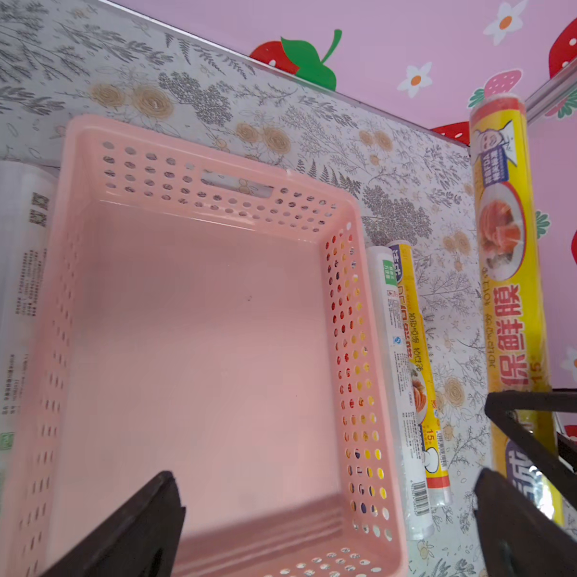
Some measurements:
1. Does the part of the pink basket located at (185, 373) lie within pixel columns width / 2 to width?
no
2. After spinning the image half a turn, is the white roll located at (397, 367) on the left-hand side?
yes
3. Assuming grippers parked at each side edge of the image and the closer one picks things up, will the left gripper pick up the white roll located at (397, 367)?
no
